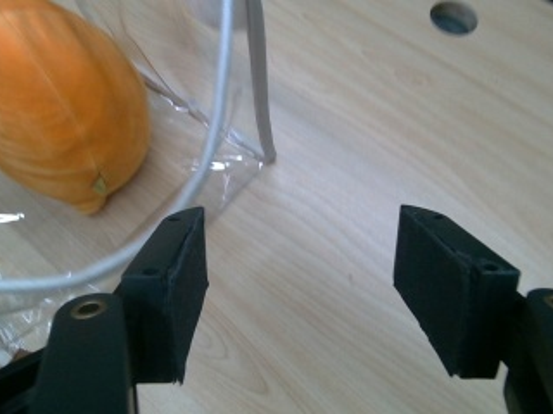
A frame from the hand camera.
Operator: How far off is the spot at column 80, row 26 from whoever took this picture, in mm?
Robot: 227 mm
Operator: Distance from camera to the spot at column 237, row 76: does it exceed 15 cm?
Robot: yes
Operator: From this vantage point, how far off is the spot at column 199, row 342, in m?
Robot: 0.270 m
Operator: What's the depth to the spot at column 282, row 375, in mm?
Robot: 264 mm
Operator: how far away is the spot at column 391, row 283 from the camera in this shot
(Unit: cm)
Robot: 28.9 cm
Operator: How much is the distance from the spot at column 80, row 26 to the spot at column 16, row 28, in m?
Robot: 0.036 m
